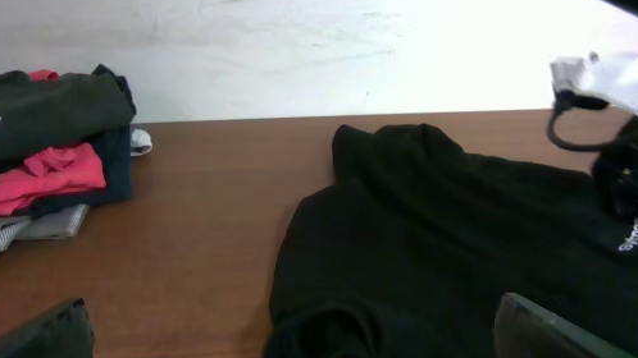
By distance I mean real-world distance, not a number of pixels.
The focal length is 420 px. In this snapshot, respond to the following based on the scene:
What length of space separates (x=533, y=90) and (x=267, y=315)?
0.547m

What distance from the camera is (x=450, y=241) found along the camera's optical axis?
0.380m

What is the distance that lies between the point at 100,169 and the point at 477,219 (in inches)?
14.77

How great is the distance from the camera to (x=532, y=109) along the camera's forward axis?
0.656 meters

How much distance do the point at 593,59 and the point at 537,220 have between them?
0.149 m

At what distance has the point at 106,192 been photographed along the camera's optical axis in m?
0.413

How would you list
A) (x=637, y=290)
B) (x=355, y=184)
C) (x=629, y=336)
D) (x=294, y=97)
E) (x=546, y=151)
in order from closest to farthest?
(x=629, y=336) → (x=637, y=290) → (x=355, y=184) → (x=546, y=151) → (x=294, y=97)

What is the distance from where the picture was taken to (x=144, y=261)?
1.154ft

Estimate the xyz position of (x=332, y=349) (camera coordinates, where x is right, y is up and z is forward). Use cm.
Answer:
(0.9, -11.2, 27.6)

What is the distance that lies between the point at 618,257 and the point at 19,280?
1.638ft

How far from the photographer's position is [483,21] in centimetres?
58.3

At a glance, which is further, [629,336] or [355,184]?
[355,184]

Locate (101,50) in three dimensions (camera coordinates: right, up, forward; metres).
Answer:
(-0.297, 0.176, 0.549)

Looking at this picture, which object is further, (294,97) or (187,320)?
(294,97)

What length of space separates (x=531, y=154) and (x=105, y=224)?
1.624ft

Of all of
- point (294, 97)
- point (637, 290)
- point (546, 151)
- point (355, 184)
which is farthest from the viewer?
point (294, 97)

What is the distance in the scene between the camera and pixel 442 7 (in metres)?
0.567

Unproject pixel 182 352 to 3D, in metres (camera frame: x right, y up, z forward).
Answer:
(-0.092, -0.117, 0.278)

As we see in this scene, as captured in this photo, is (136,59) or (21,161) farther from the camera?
(136,59)

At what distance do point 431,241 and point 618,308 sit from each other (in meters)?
0.141

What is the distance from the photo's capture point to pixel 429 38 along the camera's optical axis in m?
0.587

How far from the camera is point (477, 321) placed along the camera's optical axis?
30.5 cm

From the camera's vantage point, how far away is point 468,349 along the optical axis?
28.4 centimetres
